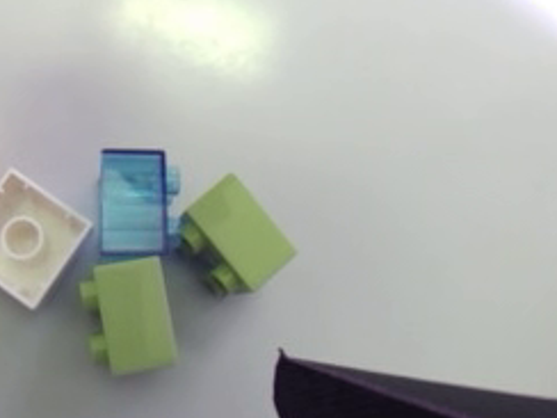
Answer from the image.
[INFO] the white brick at x=21, y=236 depth value: 0.141 metres
[INFO] the white bench at x=409, y=115 → the white brick at x=21, y=236 length: 0.163 metres
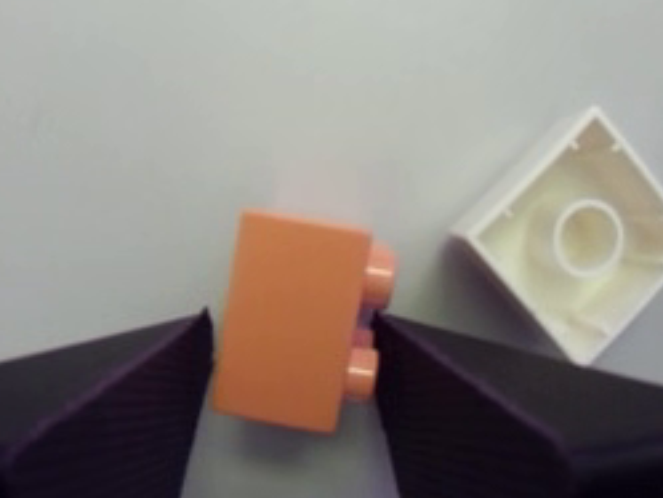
[INFO] the white brick at x=576, y=233 depth value: 0.099 metres
[INFO] the white brick at x=576, y=233 → the orange brick at x=294, y=320 length: 0.050 metres
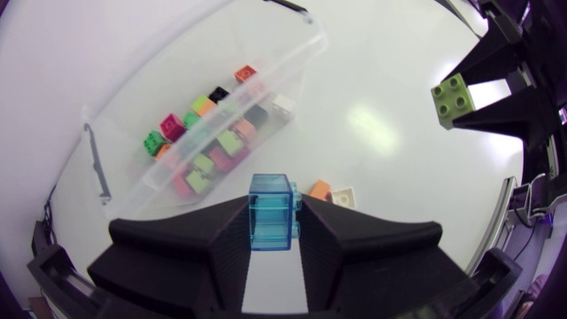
[INFO] the blue brick at x=271, y=208 depth value: 0.085 metres
[INFO] pixel x=348, y=41 → the blue brick at x=271, y=208 length: 0.419 metres
